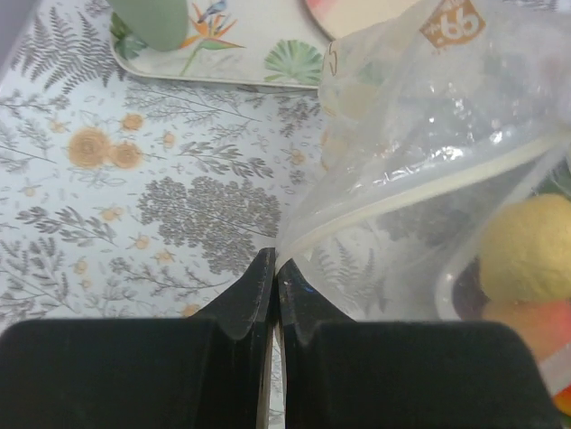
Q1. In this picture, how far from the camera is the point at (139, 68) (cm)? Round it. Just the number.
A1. 39

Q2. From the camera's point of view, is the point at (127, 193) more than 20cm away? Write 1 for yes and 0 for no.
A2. 1

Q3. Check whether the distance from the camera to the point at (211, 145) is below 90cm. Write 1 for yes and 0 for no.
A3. 1

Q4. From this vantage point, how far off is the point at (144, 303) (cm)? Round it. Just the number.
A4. 37

